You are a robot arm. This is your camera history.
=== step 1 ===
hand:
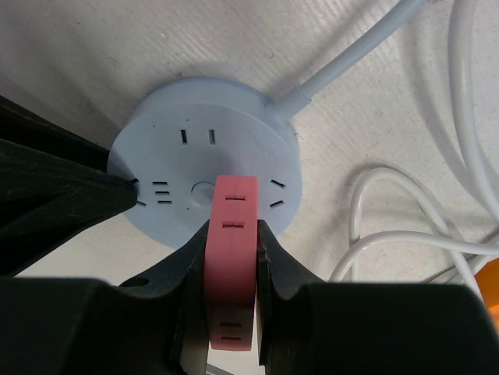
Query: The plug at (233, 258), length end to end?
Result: around 0.066 m
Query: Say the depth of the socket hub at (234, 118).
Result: The camera is 0.132 m from the socket hub at (234, 118).
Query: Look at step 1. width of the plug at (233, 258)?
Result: Probably around 0.016 m.
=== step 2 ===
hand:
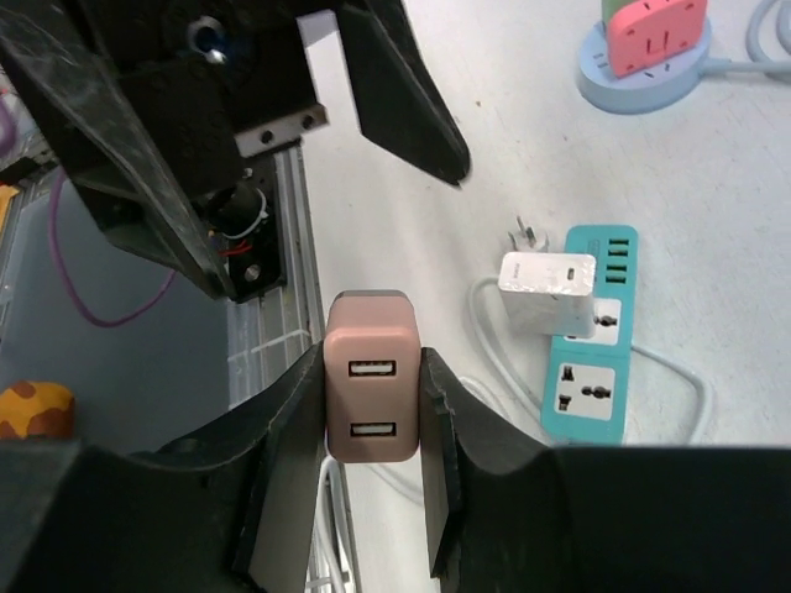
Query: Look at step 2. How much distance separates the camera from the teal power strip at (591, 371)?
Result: About 0.306 m.
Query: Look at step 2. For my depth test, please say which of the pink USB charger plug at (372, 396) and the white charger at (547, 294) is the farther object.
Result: Farther: the white charger
